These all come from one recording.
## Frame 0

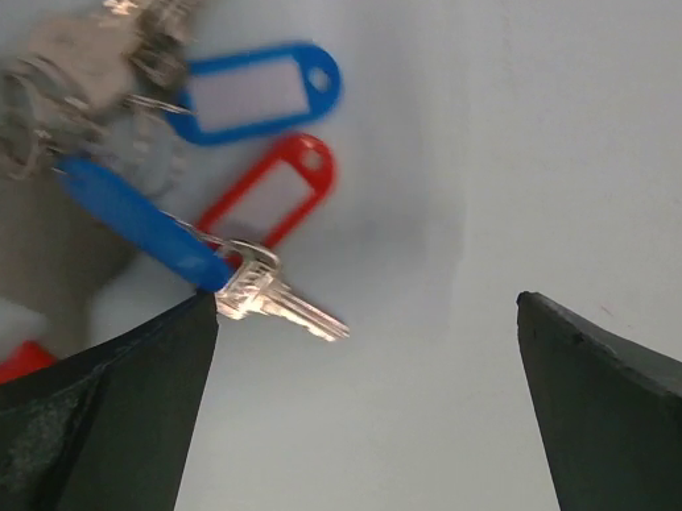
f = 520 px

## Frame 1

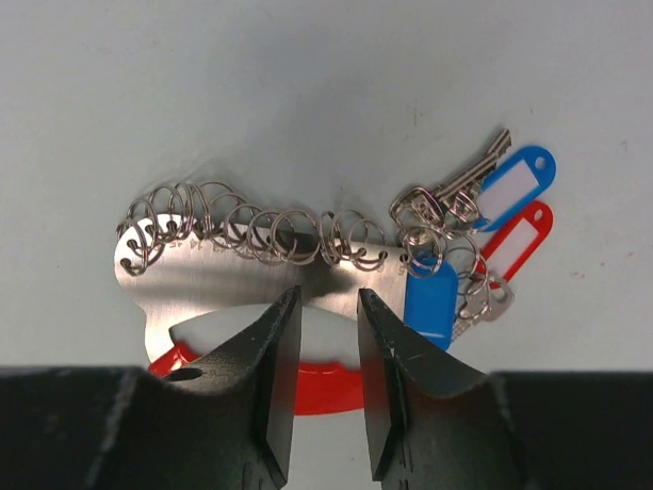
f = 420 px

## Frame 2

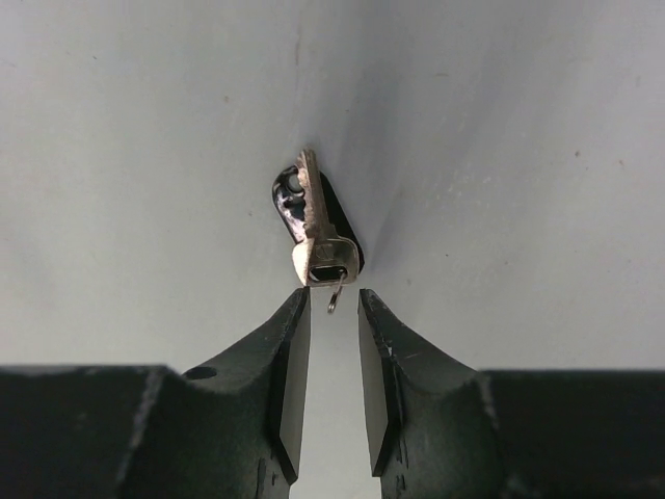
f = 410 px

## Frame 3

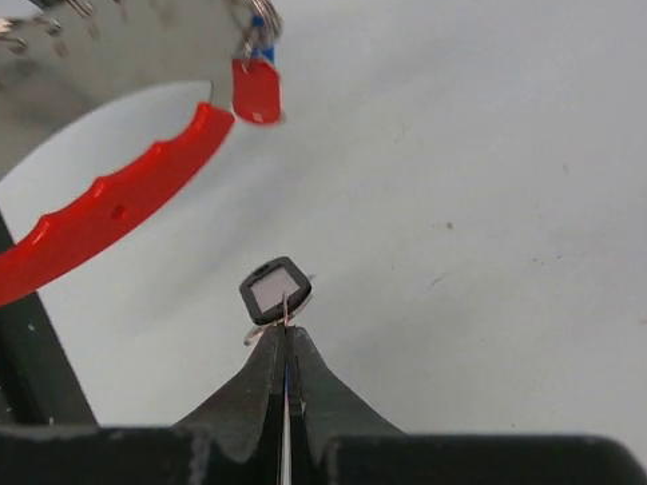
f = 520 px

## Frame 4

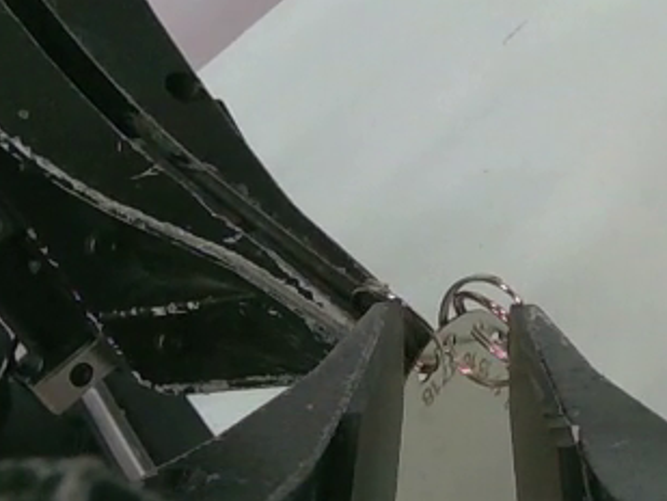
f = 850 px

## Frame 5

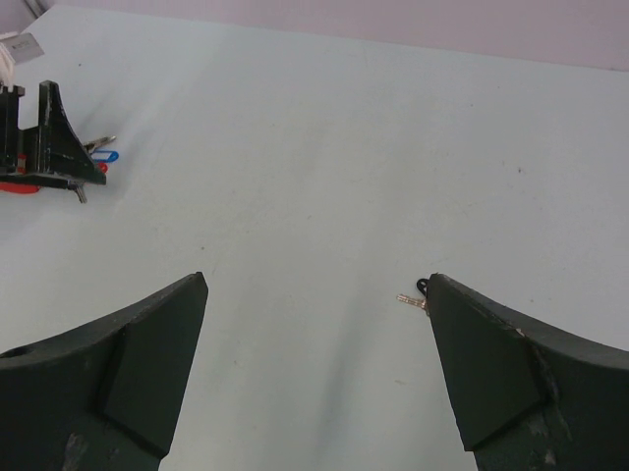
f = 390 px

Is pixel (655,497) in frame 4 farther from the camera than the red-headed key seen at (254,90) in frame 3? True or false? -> False.
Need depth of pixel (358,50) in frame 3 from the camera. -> Approximately 14.5 inches.
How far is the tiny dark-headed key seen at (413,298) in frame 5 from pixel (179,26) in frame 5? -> Approximately 25.6 inches.
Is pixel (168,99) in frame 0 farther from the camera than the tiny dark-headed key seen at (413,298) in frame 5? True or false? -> False.
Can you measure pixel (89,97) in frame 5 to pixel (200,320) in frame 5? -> Approximately 24.7 inches.
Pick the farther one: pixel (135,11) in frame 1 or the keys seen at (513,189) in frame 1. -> The keys seen at (513,189) in frame 1.
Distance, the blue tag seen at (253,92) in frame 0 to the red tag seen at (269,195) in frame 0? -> Approximately 1.1 inches.
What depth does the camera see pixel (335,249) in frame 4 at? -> Approximately 7.3 inches.
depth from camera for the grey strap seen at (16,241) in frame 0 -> Approximately 5.2 inches.
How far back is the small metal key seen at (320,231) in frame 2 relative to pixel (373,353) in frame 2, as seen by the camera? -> Approximately 2.2 inches.
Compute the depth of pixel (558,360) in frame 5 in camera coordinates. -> Approximately 2.7 inches.
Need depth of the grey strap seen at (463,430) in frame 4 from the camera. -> Approximately 7.0 inches.
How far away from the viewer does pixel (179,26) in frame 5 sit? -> Approximately 27.7 inches.
